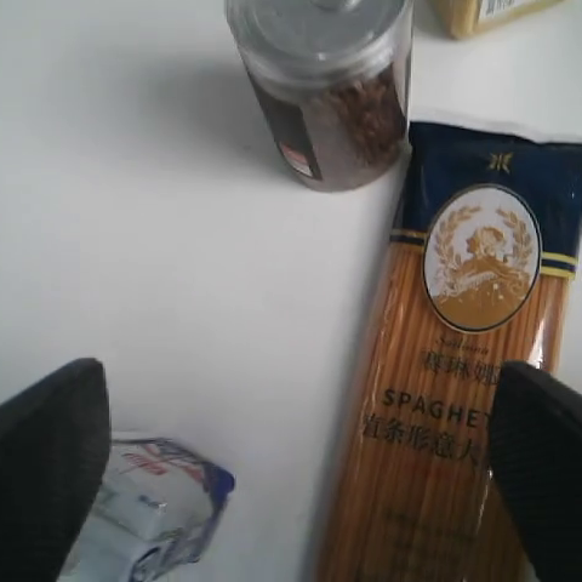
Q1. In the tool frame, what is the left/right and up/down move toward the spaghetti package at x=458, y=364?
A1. Go 0.074 metres right and 0.060 metres down.

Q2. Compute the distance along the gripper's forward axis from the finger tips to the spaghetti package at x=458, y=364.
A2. Around 0.132 metres to go.

